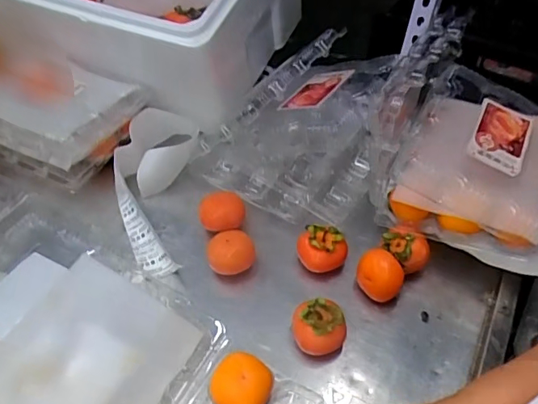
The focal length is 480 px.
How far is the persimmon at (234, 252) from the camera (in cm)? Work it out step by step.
Edges: (206, 252), (255, 252)
Physical span ≈ 5.6 cm
Apparent span = 255 − 206 = 49 px
Depth = focal length × physical span ÷ apparent span = 480 × 5.6 ÷ 49 = 54.9 cm
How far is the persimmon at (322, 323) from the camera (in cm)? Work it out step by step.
Edges: (319, 297), (319, 356)
Physical span ≈ 6.0 cm
Apparent span = 356 − 297 = 59 px
Depth = focal length × physical span ÷ apparent span = 480 × 6.0 ÷ 59 = 48.8 cm
